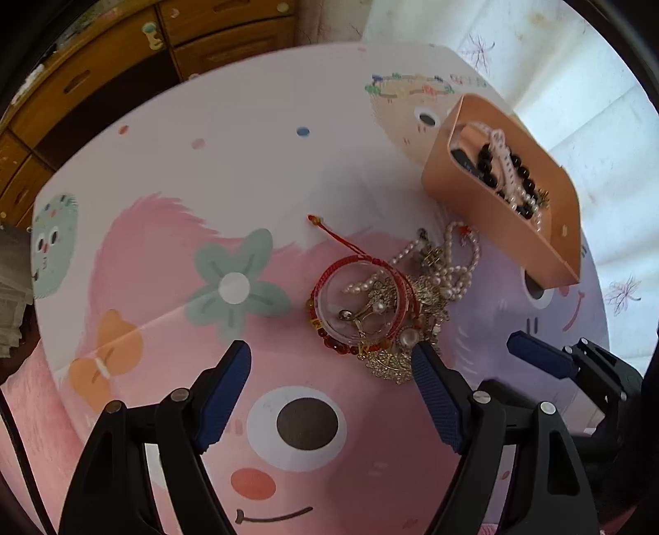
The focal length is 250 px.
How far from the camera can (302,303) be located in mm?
163

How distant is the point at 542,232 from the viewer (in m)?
0.201

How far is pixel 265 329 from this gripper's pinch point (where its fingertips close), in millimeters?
49

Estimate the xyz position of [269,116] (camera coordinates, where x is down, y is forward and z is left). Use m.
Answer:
(-0.141, 0.183, 0.052)

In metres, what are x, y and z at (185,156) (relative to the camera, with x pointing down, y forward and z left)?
(-0.102, 0.169, 0.119)

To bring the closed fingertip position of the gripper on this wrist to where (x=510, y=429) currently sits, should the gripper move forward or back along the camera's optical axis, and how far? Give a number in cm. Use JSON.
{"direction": "back", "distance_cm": 7.6}

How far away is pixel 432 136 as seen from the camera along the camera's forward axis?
0.203 metres

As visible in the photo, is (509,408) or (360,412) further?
(360,412)

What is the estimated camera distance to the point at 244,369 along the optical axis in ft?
0.341

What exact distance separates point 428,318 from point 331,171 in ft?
0.420

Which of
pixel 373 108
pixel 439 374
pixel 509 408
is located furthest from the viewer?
pixel 373 108

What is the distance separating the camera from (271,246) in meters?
0.166

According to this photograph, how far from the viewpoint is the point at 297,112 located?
18.7 cm

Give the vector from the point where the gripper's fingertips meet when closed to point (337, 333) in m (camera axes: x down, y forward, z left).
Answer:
(0.000, 0.030, -0.006)

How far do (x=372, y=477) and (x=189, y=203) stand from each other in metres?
0.249

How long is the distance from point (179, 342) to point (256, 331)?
0.057 meters

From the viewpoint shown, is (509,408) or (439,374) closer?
(509,408)

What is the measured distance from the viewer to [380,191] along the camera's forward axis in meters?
0.183

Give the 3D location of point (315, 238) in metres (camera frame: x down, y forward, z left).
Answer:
(-0.028, 0.171, 0.009)

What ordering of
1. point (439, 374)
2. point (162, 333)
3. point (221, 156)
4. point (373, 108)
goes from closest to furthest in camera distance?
1. point (439, 374)
2. point (162, 333)
3. point (221, 156)
4. point (373, 108)

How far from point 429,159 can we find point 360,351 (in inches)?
6.23

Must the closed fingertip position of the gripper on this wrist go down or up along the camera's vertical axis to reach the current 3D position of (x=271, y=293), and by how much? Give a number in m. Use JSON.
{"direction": "up", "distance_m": 0.026}

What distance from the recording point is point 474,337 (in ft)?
0.573

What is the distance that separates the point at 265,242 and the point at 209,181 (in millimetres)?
69

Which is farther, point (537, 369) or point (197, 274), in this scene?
point (537, 369)

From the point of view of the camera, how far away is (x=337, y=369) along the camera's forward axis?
0.522ft

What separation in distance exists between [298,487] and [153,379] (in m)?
0.133
